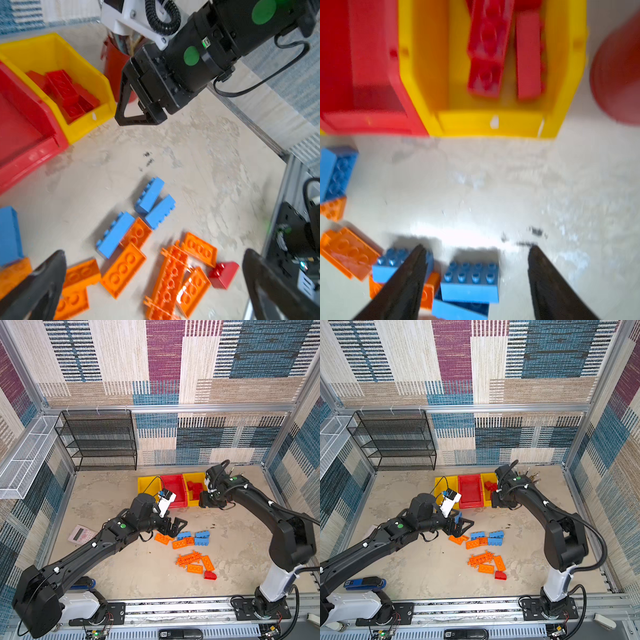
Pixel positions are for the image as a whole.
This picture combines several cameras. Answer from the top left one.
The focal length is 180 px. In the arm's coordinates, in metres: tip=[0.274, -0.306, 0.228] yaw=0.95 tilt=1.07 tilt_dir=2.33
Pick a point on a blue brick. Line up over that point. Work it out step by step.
Blue brick: pixel (4, 235)
Spot straight below the gripper: (103, 272)
Gap right in the image ≈ -0.126 m
Gap up in the image ≈ 0.034 m
Image right, in the arm's axes = (cos(yaw), sin(yaw)) = (cos(0.95), sin(0.95)) = (0.582, 0.813)
Image up, in the arm's axes = (-sin(yaw), cos(yaw)) = (-0.813, 0.582)
Move = gap right × image right + gap up × image up = -0.126 × (0.582, 0.813) + 0.034 × (-0.813, 0.582) = (-0.101, -0.083) m
New position = tip + move = (0.274, -0.306) + (-0.101, -0.083) = (0.173, -0.389) m
Distance to move = √((-0.101)² + (-0.083)²) = 0.131 m
Already lined up (within 0.02 m)? 0.131 ≥ 0.02, so no
